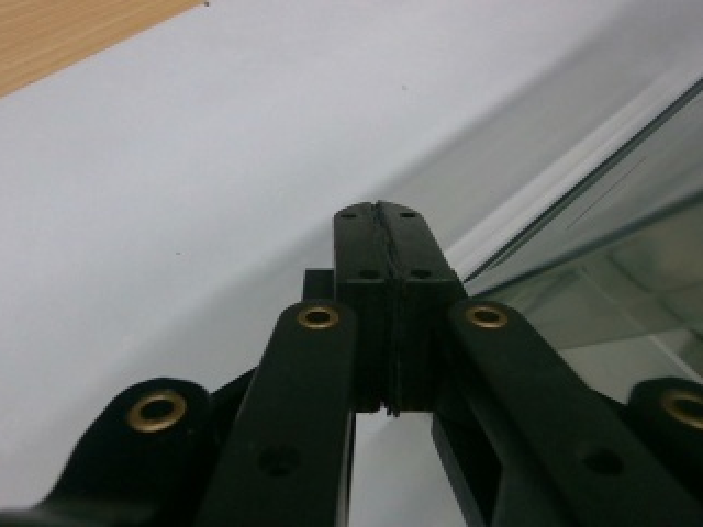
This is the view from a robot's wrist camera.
Input: So how far away from us is point <141, 29> in this picture? Reply in plain English.
Output: Looking through the camera, point <141, 29> is about 23.5cm away.
Input: So how far away from us is point <152, 97> in this picture? Reply in plain English.
Output: Looking through the camera, point <152, 97> is about 19.6cm away.
Input: So how far away from us is point <192, 321> in this picture? Reply in plain English.
Output: Looking through the camera, point <192, 321> is about 15.8cm away.
Input: So how far away from us is point <264, 319> in this picture? Reply in plain English.
Output: Looking through the camera, point <264, 319> is about 16.1cm away.
Input: So how far away from us is point <260, 220> in this picture? Reply in plain English.
Output: Looking through the camera, point <260, 220> is about 17.6cm away.
Input: So how far away from us is point <23, 161> in this picture? Reply in plain English.
Output: Looking through the camera, point <23, 161> is about 17.7cm away.
